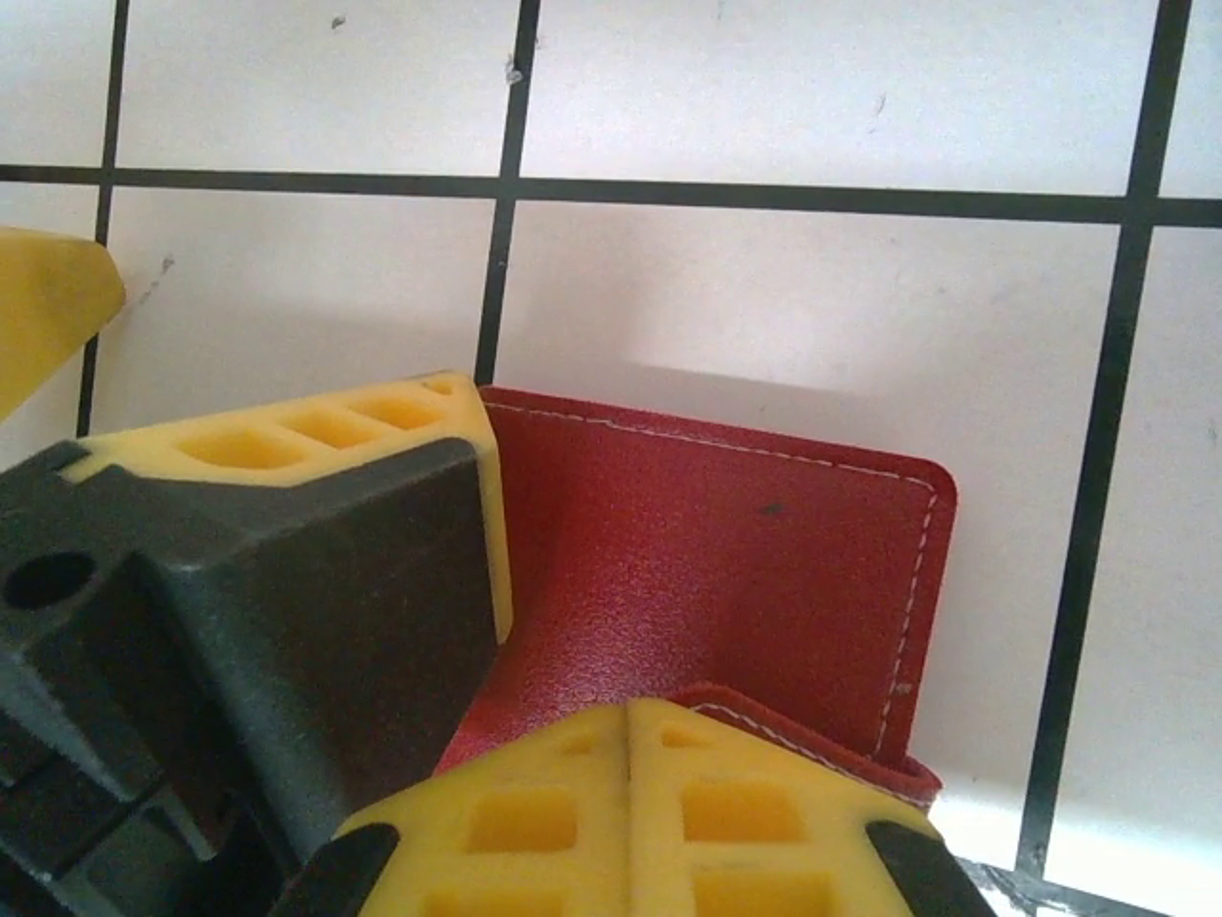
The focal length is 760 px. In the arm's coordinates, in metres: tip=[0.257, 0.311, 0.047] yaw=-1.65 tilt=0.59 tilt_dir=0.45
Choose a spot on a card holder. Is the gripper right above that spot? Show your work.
Card holder: pixel (737, 545)
Spot straight below the gripper: (678, 693)
Gap right in the picture ≈ 0.010 m
Gap up in the picture ≈ 0.023 m
Picture right, in the arm's axes = (cos(yaw), sin(yaw)) = (cos(-1.65), sin(-1.65)) = (-0.079, -0.997)
Picture up, in the arm's axes = (-sin(yaw), cos(yaw)) = (0.997, -0.079)
Move = gap right × picture right + gap up × picture up = 0.010 × (-0.079, -0.997) + 0.023 × (0.997, -0.079) = (0.022, -0.012) m
New position = tip + move = (0.257, 0.311) + (0.022, -0.012) = (0.279, 0.299) m
Distance to move = √(0.022² + (-0.012)²) = 0.025 m
Lined up (within 0.02 m)? 0.025 ≥ 0.02, so no
